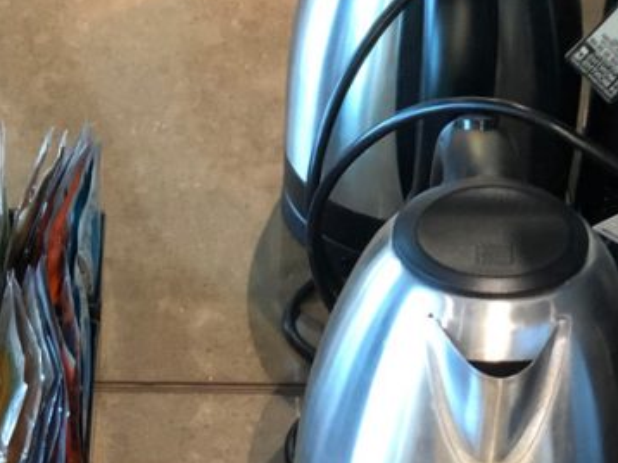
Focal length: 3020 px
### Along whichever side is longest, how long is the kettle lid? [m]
0.08 m

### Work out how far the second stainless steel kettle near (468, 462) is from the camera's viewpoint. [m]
1.30 m

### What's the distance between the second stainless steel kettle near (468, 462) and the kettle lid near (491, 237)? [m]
0.10 m

